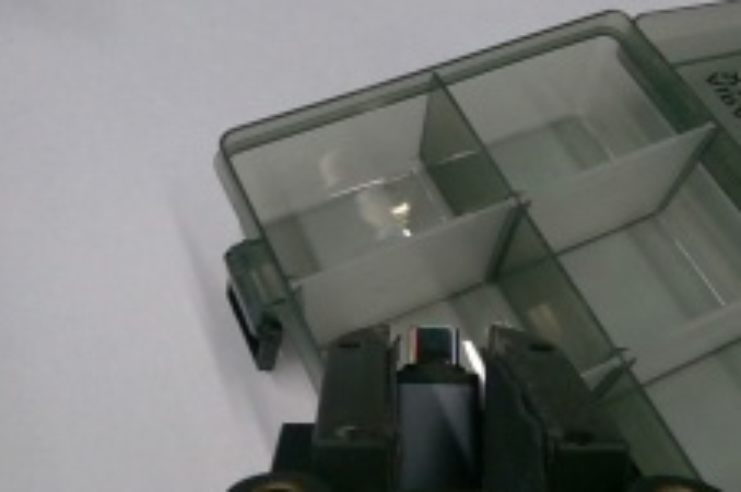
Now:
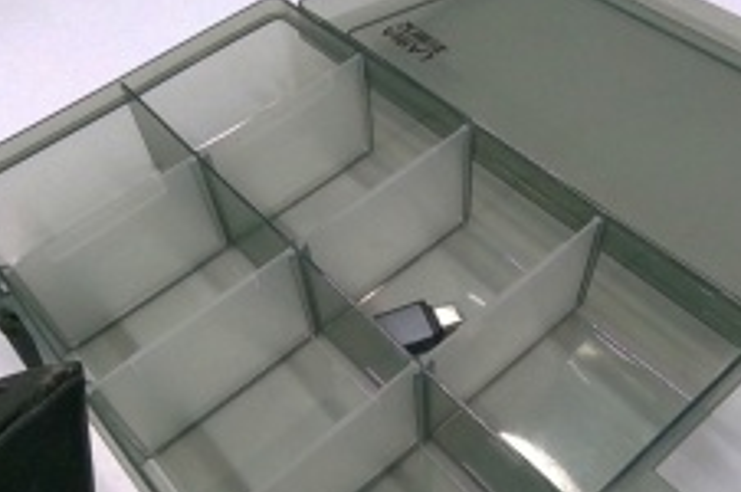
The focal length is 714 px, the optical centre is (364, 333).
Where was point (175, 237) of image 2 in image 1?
[444, 267]
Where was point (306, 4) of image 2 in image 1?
[640, 24]
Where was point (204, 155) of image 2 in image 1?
[525, 201]
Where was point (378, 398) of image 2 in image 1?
out of view
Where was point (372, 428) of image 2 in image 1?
out of view
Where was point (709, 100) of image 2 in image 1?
out of view
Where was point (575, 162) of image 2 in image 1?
out of view
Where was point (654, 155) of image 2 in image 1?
out of view
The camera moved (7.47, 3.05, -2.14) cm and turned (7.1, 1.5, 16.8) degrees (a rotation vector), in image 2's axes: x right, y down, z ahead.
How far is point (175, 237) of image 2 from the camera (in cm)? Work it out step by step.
Same point in image 1: (444, 267)
Lens distortion: small
Without the rotation = (444, 267) rotated by (-7.1, -1.5, -16.8) degrees = (416, 337)
Parallax in x = 416 - 175 = 241 px
Pixels from centre = 416 - 364 = 52 px
Depth = (focal length * move right - pixels from centre * move ahead) / parallax = (714 * 7.47 - 52 * (-2.14)) / 241 = (5333.58 - (-111.28)) / 241 = 5444.86 / 241 = 22.6 cm
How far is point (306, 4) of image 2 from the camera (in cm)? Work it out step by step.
Same point in image 1: (640, 24)
Lens distortion: small
Without the rotation = (640, 24) rotated by (-7.1, -1.5, -16.8) degrees = (523, 66)
Parallax in x = 523 - 306 = 217 px
Pixels from centre = 523 - 364 = 159 px
Depth = (focal length * move right - pixels from centre * move ahead) / parallax = (714 * 7.47 - 159 * (-2.14)) / 217 = (5333.58 - (-340.26)) / 217 = 5673.84 / 217 = 26.1 cm
